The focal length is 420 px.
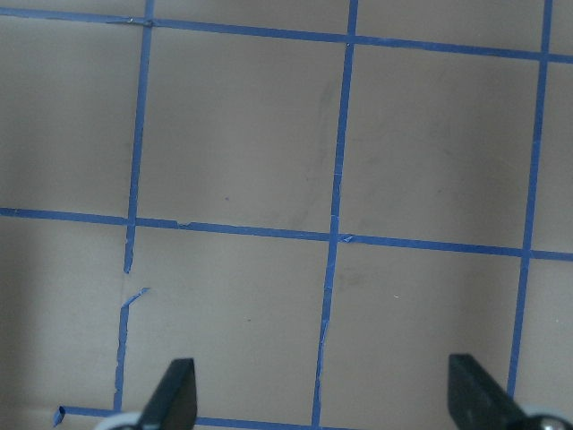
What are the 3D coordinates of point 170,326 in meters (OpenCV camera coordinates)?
(-0.142, 0.133, 0.503)

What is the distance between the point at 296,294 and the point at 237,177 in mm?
157

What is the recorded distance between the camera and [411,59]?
495 millimetres

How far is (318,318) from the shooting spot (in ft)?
1.66

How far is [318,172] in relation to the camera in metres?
0.50

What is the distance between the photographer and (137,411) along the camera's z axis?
19.93 inches

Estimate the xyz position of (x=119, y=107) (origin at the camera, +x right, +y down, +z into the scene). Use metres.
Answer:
(-0.200, -0.129, 0.494)

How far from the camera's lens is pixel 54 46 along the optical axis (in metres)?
0.49

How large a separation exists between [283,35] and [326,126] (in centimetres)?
11.9

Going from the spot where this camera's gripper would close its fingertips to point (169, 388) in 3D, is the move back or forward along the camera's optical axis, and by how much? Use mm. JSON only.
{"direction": "back", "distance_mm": 36}

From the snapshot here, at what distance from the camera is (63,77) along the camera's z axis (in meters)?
0.49

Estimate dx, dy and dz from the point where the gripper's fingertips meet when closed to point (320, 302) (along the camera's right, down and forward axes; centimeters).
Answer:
(2.8, 4.6, 34.4)

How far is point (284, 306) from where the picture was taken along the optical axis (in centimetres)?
50.4

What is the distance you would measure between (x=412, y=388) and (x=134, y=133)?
1.496 feet

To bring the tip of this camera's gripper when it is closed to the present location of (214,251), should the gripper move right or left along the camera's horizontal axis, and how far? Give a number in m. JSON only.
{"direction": "left", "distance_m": 0.100}

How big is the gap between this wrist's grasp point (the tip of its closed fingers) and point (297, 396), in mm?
383

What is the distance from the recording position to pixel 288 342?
0.51m

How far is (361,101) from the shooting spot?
0.50m

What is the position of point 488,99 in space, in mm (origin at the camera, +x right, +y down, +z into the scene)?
(241, -140, 498)

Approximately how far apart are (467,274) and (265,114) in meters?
0.31

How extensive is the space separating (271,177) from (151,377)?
11.15 inches
